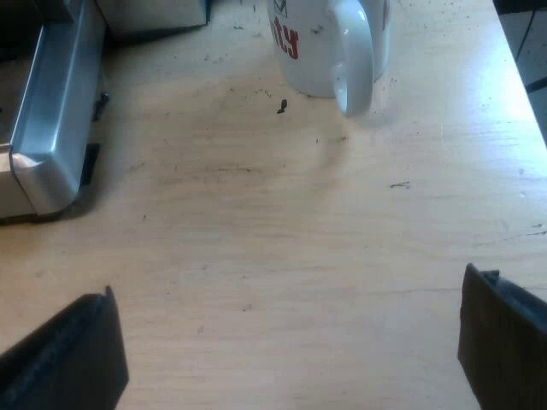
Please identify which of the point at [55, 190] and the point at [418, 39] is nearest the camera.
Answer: The point at [55, 190].
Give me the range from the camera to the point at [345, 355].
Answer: 10.9in.
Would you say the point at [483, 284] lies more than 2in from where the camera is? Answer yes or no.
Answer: Yes.
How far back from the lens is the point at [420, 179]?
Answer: 13.0in.
